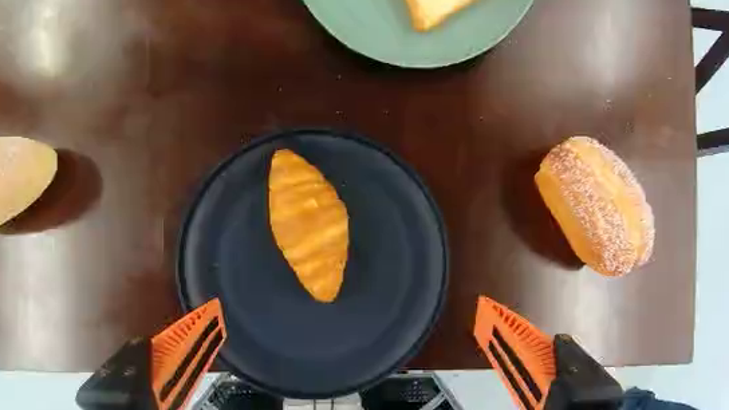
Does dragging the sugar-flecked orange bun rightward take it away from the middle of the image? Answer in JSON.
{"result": "yes"}
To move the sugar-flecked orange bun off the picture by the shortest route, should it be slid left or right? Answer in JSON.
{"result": "right"}
